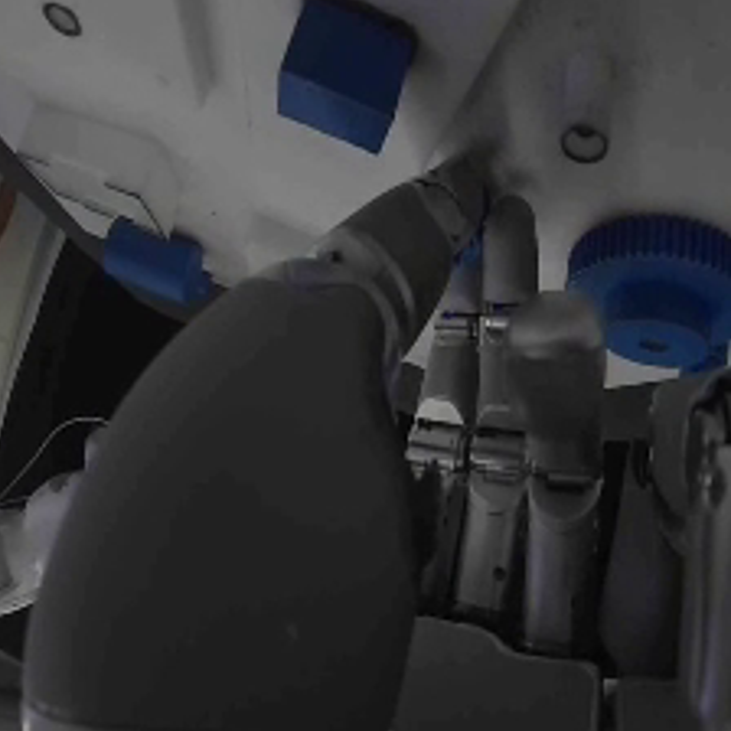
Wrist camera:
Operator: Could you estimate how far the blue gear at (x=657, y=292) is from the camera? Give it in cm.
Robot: 11.3 centimetres
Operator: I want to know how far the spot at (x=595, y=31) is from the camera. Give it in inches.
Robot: 2.7 inches
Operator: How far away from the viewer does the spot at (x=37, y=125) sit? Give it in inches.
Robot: 5.9 inches
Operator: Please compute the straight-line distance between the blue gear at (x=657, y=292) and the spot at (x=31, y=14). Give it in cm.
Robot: 19.1 centimetres
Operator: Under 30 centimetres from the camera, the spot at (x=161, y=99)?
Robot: Yes
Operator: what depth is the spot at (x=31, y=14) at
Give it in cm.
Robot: 8.9 centimetres
